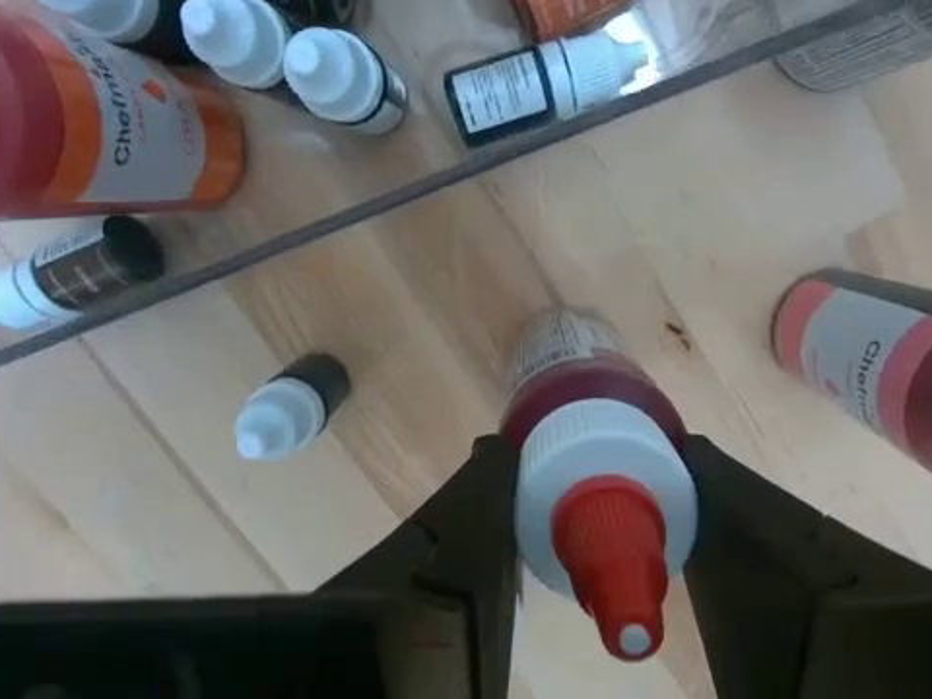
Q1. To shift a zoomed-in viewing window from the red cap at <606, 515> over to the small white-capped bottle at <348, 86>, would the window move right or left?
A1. Left

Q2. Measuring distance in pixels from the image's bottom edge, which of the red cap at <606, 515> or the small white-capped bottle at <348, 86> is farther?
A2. The small white-capped bottle

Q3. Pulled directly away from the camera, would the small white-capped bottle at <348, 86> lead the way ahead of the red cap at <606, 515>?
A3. Yes

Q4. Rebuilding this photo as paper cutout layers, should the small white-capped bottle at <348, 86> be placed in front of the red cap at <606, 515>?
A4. No

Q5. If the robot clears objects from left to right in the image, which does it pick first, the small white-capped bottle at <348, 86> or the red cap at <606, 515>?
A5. The small white-capped bottle

